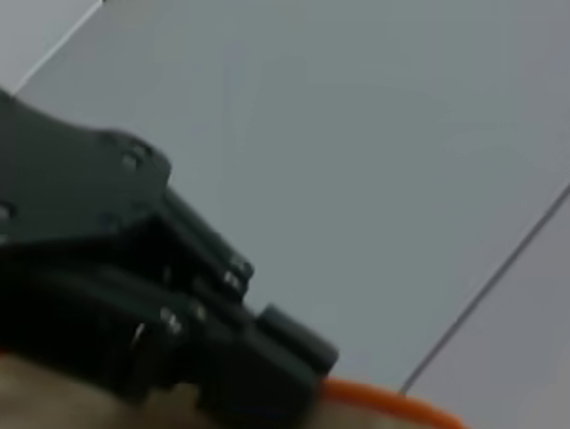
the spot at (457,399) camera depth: 58 cm
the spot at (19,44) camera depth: 83 cm
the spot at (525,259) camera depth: 61 cm
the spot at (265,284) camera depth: 66 cm
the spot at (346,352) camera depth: 61 cm
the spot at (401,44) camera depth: 73 cm
